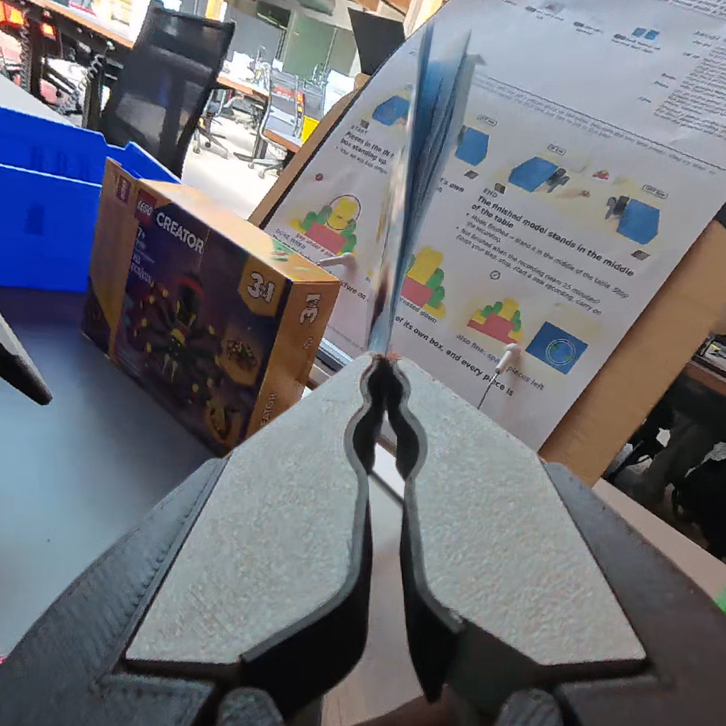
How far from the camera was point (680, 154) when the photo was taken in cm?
36.0

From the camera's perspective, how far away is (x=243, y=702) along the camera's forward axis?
5.7cm

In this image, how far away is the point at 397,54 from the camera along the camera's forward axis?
471 millimetres

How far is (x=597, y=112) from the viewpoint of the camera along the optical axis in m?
0.40

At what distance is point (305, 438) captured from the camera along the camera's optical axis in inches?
4.00

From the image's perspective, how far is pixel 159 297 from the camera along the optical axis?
38.9cm

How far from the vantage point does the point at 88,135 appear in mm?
636

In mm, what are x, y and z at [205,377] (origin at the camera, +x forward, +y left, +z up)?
(373, 104, -13)

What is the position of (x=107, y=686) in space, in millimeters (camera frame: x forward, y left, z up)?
(60, 29, -37)

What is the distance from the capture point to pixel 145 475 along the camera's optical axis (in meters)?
0.34

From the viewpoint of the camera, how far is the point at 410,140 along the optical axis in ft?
0.44
